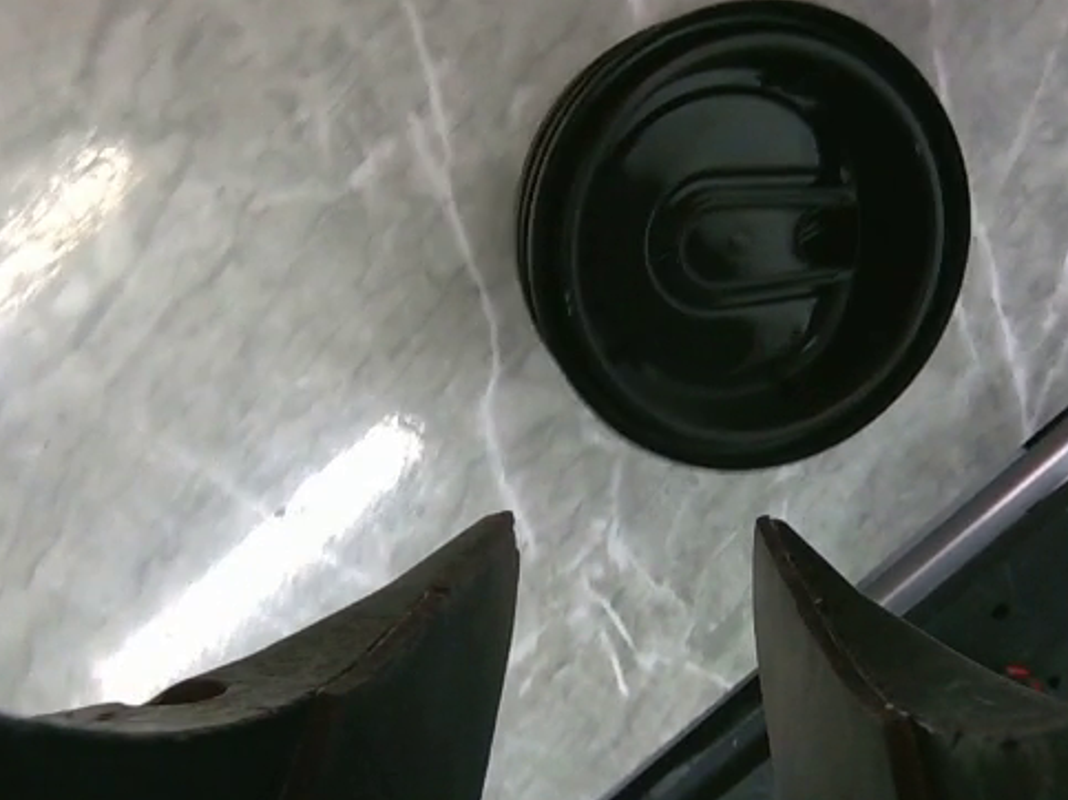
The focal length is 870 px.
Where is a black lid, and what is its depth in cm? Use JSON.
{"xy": [746, 197], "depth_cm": 17.8}
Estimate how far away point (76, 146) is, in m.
0.17
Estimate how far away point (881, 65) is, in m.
0.16
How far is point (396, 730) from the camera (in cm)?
8.7
